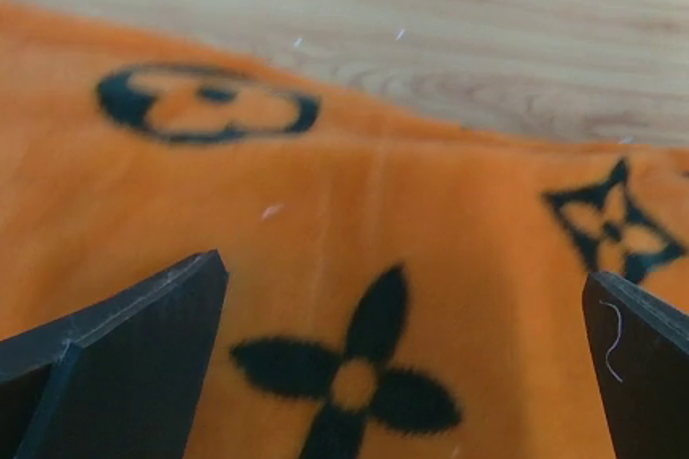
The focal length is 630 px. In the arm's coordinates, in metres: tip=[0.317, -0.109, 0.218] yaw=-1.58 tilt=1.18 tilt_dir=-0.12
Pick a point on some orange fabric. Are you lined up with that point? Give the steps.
Orange fabric: pixel (411, 223)
Where the gripper would land if it went straight down: (390, 285)
Error right in the picture ≈ 0.006 m
Error up in the picture ≈ 0.017 m
Picture right, in the arm's axes = (cos(yaw), sin(yaw)) = (cos(-1.58), sin(-1.58)) = (-0.009, -1.000)
Picture up, in the arm's axes = (-sin(yaw), cos(yaw)) = (1.000, -0.009)
Move = error right × picture right + error up × picture up = 0.006 × (-0.009, -1.000) + 0.017 × (1.000, -0.009) = (0.017, -0.006) m
New position = tip + move = (0.317, -0.109) + (0.017, -0.006) = (0.334, -0.115) m
Distance to move = √(0.017² + (-0.006)²) = 0.018 m
Lined up (within 0.02 m)? 0.018 < 0.02, so yes
